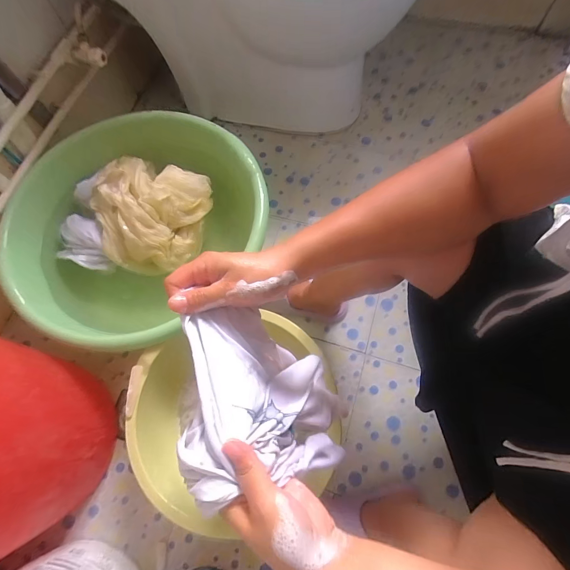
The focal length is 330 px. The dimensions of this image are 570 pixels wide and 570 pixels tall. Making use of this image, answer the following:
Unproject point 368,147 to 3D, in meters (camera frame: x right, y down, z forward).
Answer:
(0.244, -0.404, 0.968)

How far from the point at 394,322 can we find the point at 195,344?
0.620 metres

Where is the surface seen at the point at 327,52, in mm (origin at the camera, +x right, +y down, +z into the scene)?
(99, -548, 777)

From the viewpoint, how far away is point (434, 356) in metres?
0.479

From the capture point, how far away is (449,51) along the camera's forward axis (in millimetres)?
1049

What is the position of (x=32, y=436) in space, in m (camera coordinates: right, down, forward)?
(-0.372, 0.222, 0.468)

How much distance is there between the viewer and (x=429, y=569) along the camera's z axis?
0.242 metres

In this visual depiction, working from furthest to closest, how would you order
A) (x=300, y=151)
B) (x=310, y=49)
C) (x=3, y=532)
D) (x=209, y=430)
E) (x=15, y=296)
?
(x=300, y=151) → (x=310, y=49) → (x=15, y=296) → (x=3, y=532) → (x=209, y=430)

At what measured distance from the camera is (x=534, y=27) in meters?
1.070

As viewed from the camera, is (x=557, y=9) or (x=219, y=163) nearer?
(x=219, y=163)

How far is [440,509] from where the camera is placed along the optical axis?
648mm

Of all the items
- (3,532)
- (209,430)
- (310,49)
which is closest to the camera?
(209,430)

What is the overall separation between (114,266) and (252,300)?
59.2 cm

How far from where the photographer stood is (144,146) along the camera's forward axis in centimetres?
83.8

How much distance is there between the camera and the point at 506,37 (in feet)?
3.481

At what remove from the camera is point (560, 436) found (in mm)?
386

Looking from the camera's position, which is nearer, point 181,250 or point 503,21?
point 181,250

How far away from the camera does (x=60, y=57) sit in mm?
793

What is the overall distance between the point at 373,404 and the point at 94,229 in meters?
0.752

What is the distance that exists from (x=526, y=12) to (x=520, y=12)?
2.2 centimetres

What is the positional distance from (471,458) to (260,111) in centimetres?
100.0

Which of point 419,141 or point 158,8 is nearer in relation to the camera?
point 158,8

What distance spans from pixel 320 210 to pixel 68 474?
798 mm
